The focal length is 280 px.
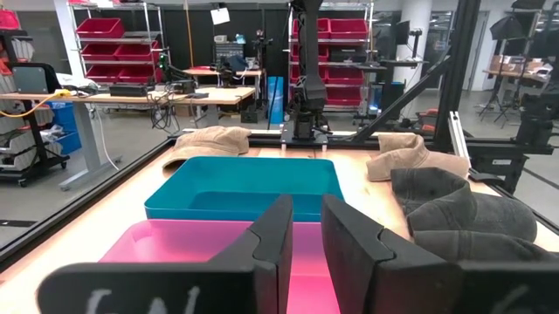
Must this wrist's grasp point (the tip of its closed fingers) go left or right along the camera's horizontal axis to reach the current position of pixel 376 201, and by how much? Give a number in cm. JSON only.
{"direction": "right", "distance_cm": 15.7}

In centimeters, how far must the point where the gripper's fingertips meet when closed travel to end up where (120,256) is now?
26.6

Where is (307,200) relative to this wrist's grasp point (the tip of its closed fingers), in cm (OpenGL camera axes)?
(3.4, -5.3, -39.1)

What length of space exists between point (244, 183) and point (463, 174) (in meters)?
0.449

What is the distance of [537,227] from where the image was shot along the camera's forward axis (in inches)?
15.74

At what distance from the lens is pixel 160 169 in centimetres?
63.0

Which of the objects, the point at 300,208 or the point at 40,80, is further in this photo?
the point at 40,80

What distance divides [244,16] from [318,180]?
478.3cm

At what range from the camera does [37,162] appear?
290.6 centimetres

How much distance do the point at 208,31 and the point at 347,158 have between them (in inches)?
184.98

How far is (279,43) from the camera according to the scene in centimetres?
468.3

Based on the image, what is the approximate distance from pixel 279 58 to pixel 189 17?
1.588 metres

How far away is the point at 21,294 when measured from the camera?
1.016 ft

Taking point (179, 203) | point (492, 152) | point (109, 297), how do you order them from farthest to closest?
point (492, 152), point (179, 203), point (109, 297)

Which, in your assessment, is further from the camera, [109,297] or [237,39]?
[237,39]

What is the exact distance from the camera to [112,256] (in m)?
0.280

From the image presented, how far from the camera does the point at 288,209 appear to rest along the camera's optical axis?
0.295ft

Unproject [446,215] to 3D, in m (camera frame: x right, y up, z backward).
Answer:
(0.219, -0.075, -0.372)

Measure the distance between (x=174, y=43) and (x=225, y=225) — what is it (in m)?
5.038

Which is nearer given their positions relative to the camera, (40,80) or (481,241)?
(481,241)

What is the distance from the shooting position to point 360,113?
4773 mm

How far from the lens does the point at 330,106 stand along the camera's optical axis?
15.979ft

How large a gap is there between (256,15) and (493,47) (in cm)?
363.6

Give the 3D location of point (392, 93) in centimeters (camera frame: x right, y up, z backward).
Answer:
(177.9, 105.8, -452.7)

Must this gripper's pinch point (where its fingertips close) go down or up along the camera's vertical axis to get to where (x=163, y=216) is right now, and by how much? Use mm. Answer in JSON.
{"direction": "down", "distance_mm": 52}

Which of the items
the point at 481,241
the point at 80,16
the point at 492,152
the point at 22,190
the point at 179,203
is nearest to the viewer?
the point at 481,241

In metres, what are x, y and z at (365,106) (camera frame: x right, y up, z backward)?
(1.419, 0.894, -4.789)
